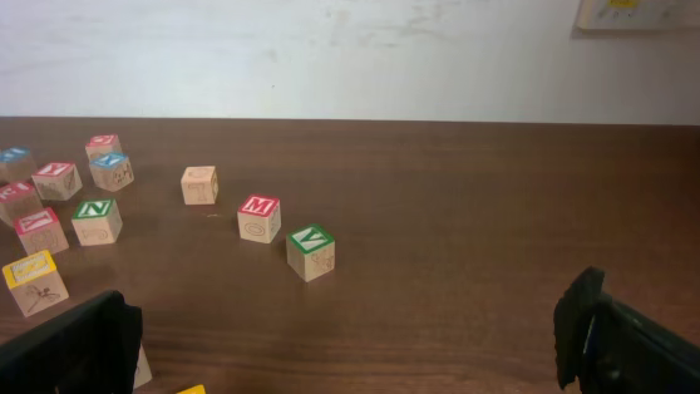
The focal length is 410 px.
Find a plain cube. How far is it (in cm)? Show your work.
Position in the image: (198, 181)
Edges: (199, 167), (199, 203)
Apparent size = 203 - 167 = 36 px
Actual size: about 3.8 cm
Distance = focal length * actual size / apparent size = 410 * 3.8 / 36 = 43.3 cm
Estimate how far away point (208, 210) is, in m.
0.419
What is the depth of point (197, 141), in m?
0.557
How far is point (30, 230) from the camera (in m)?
0.343
